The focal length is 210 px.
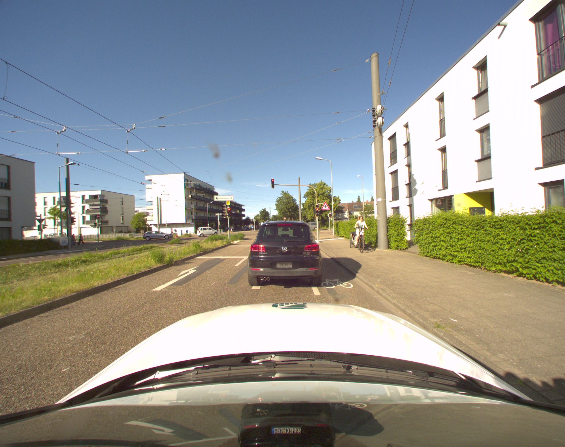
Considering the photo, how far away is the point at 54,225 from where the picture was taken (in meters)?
59.8

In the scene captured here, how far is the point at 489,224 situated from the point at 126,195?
280 feet

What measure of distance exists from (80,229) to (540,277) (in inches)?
3301

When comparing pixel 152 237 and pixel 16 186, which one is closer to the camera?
pixel 16 186

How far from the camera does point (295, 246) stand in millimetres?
4777

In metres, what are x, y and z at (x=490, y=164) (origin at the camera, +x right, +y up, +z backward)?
(8.68, 2.42, -8.98)

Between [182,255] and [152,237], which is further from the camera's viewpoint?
[152,237]

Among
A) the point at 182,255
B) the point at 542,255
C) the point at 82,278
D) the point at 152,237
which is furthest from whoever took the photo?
the point at 152,237

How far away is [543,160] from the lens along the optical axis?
23.8 feet

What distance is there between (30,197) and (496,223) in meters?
35.6

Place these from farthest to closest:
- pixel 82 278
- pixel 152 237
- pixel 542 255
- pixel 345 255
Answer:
1. pixel 152 237
2. pixel 345 255
3. pixel 82 278
4. pixel 542 255

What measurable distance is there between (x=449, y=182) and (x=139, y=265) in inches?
576

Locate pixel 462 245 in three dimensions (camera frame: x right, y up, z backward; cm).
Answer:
(529, -69, -636)

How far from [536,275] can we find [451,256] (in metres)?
2.27

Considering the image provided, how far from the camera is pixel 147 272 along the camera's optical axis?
22.3 ft

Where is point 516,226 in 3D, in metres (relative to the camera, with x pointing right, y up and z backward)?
(5.24, -0.11, -4.83)

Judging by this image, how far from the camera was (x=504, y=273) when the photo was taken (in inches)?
212

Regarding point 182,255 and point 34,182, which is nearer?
point 182,255

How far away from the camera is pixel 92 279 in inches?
233

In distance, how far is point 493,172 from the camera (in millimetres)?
8827

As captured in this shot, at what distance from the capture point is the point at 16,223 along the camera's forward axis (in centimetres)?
2047

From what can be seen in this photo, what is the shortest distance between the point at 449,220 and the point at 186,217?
197 feet

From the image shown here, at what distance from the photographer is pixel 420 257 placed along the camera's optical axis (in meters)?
7.95
